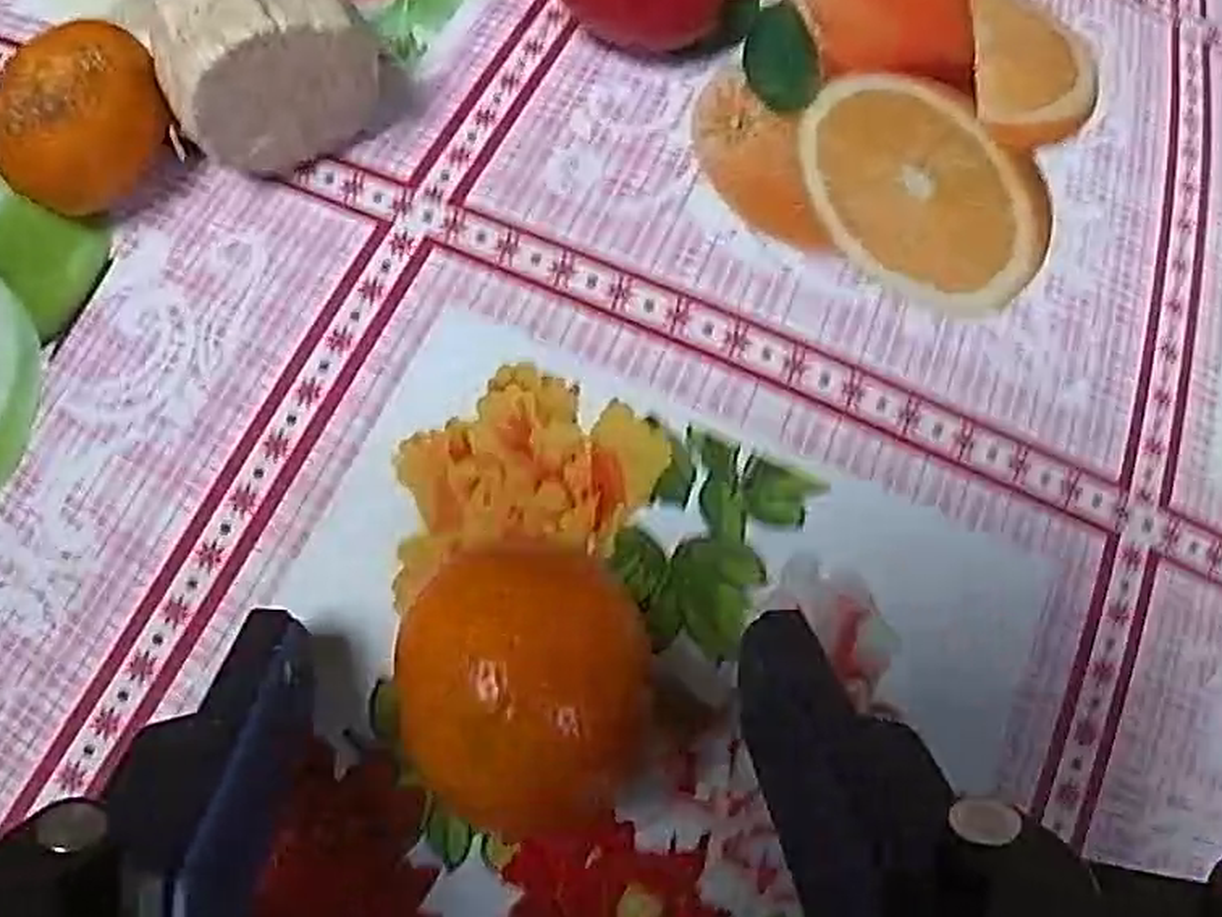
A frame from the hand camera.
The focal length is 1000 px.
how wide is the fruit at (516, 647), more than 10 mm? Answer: Yes.
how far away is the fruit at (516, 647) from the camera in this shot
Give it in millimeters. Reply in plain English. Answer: About 98 mm.
